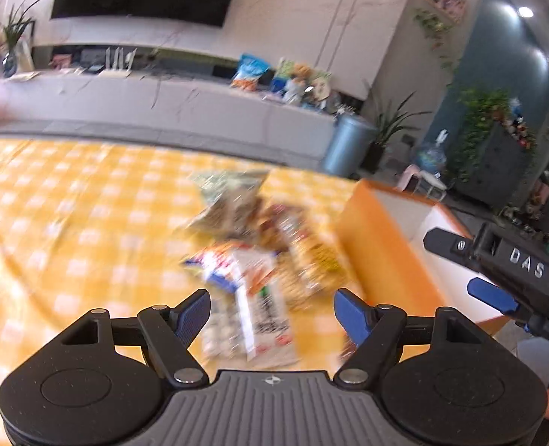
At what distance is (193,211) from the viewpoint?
0.421 m

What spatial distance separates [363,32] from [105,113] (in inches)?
68.94

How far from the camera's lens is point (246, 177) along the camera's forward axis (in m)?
0.357

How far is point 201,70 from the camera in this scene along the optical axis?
1569mm

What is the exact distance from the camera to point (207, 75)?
1601 mm

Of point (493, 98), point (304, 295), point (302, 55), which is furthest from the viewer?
point (493, 98)

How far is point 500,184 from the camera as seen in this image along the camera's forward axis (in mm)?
2317

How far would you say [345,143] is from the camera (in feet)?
5.340

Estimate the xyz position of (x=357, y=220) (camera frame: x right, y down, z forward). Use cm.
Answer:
(12.9, -0.5, 42.6)

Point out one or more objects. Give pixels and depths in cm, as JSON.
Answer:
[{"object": "blue-grey bin", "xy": [346, 145], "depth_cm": 163.3}, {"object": "yellow-and-white checked tablecloth", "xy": [64, 217], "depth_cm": 31.8}, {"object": "potted plant", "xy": [391, 126], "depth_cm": 183.6}, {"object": "long grey cabinet", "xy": [195, 104], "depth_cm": 146.9}, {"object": "greenish-grey bag", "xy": [229, 194], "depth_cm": 33.5}]

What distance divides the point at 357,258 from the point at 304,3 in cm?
173.3

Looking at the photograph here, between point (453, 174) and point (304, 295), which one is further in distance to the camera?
point (453, 174)

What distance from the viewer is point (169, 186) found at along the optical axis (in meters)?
0.451

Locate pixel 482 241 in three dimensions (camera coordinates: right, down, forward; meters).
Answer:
(0.112, 0.010, 0.121)

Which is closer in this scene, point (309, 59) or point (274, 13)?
point (274, 13)

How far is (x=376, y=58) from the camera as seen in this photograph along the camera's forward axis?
1687 mm

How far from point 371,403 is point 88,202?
0.437 metres

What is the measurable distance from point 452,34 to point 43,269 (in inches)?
106.52
